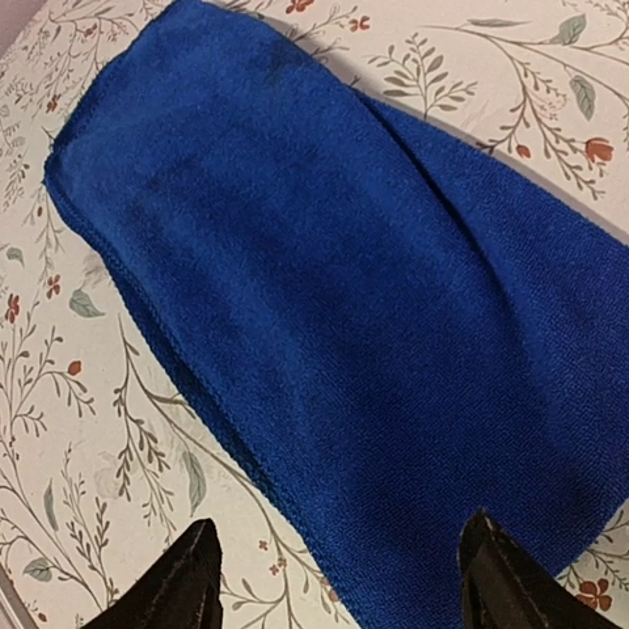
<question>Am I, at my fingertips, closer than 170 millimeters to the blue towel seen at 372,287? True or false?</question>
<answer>true</answer>
